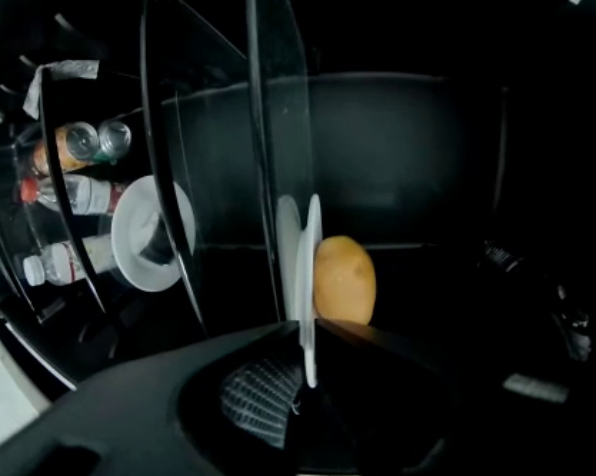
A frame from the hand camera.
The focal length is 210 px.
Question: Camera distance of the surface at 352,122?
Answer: approximately 275 mm

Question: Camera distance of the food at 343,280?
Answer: approximately 176 mm

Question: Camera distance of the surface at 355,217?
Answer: approximately 332 mm

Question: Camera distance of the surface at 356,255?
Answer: approximately 183 mm

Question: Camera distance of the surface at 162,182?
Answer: approximately 105 mm

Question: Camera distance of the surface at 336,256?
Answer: approximately 181 mm

